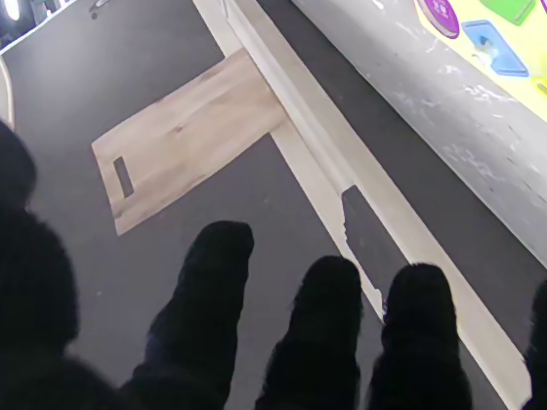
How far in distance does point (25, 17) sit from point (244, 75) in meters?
3.268

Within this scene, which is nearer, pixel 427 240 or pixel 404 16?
pixel 404 16

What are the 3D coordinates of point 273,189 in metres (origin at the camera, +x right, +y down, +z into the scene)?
(-0.002, -0.022, 0.716)

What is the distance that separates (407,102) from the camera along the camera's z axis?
51.0cm

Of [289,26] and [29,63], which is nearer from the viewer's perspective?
[289,26]

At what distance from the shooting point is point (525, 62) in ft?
0.952

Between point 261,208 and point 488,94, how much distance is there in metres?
0.398

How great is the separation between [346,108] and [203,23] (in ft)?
1.194

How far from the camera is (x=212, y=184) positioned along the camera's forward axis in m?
0.763

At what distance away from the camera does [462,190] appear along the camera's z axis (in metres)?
0.603

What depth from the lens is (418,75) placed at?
1.437 ft

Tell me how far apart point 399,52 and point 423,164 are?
0.225 meters

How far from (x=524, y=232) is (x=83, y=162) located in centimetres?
69.1

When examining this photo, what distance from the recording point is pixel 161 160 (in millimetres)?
822

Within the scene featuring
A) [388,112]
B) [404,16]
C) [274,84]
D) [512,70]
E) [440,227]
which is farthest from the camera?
[274,84]

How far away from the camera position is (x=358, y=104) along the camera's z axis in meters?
0.718

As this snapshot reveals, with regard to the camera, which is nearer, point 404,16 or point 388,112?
point 404,16

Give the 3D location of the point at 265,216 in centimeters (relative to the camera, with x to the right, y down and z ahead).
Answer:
(-1.2, 1.3, 70.1)

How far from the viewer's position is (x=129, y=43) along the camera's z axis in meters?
0.994

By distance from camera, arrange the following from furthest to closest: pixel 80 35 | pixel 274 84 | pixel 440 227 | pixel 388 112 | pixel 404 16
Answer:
pixel 80 35 → pixel 274 84 → pixel 388 112 → pixel 440 227 → pixel 404 16

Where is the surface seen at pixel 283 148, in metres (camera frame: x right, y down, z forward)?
(0.013, -0.079, 0.737)

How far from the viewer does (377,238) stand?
629 mm

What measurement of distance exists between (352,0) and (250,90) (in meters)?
0.366
